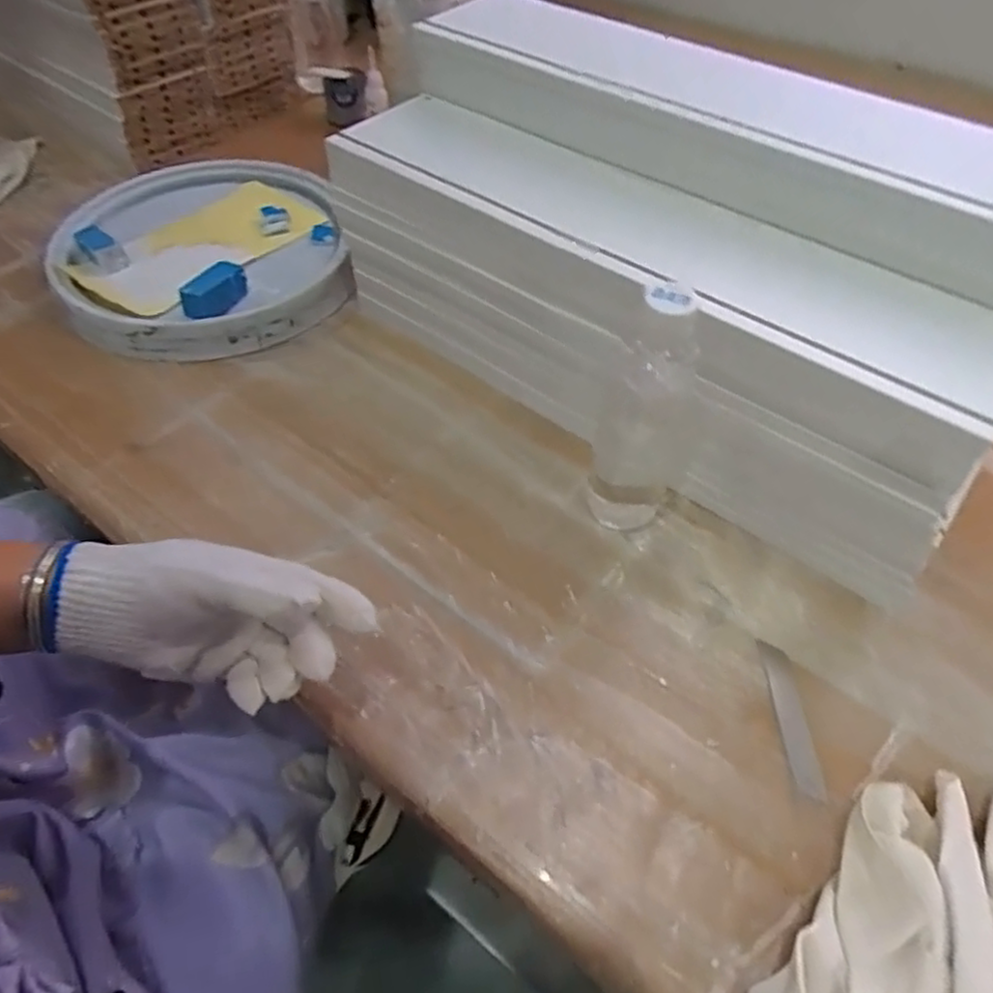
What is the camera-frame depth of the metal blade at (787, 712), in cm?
43.6
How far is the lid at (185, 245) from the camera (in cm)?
69.6
